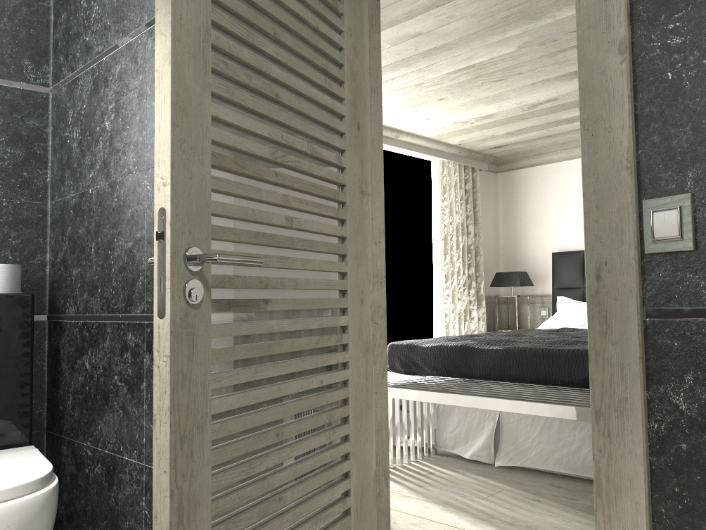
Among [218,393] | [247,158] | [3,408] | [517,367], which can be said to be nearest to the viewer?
[218,393]

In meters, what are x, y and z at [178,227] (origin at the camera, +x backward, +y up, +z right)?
(-1.59, 0.09, -0.42)

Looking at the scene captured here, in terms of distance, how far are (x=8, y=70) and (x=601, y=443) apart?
10.4 ft

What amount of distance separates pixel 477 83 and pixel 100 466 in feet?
11.8

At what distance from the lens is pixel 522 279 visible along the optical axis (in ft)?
22.4

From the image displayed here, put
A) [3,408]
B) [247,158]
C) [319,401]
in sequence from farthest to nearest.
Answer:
1. [3,408]
2. [319,401]
3. [247,158]

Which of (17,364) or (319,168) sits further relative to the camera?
(17,364)

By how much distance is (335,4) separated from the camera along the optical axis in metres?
2.32

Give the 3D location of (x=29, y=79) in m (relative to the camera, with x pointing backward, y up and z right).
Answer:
(-3.26, 0.90, -1.56)

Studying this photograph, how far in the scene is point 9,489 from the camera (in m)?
2.18

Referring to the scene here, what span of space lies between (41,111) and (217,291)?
2099 mm

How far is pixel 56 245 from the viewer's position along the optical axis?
318 centimetres

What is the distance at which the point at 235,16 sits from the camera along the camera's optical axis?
185 cm

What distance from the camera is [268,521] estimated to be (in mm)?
1881

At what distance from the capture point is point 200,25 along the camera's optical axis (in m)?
1.69

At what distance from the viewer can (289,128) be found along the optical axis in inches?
81.2

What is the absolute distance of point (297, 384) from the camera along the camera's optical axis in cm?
201

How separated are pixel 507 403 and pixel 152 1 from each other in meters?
2.49

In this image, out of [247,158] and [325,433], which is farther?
[325,433]

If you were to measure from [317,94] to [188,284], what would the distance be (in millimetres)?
912

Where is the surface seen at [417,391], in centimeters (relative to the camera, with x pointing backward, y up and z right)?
(-376, -78, 39)

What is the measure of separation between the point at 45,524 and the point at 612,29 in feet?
7.83

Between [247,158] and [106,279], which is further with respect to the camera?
[106,279]
